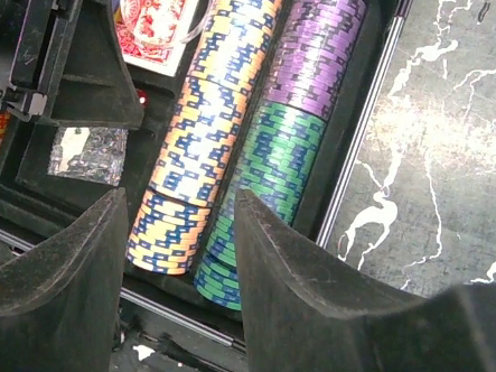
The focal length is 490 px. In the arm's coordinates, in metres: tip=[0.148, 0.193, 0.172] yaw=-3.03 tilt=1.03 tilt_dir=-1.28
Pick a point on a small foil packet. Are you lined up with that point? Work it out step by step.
Small foil packet: pixel (90, 149)
Going straight down, the gripper lands at: (253, 201)
Gap right in the image ≈ -0.106 m
Gap up in the image ≈ 0.035 m
Image right, in the arm's axes = (cos(yaw), sin(yaw)) = (cos(-3.03), sin(-3.03)) = (-0.994, -0.111)
Image up, in the arm's axes = (-sin(yaw), cos(yaw)) = (0.111, -0.994)
Move = gap right * image right + gap up * image up = -0.106 * (-0.994, -0.111) + 0.035 * (0.111, -0.994) = (0.109, -0.023) m
Target = tip + move = (0.148, 0.193) + (0.109, -0.023) = (0.257, 0.170) m
Distance to move = sqrt(0.109^2 + (-0.023)^2) = 0.111 m
Lined up (within 0.02 m)? 0.111 >= 0.02, so no
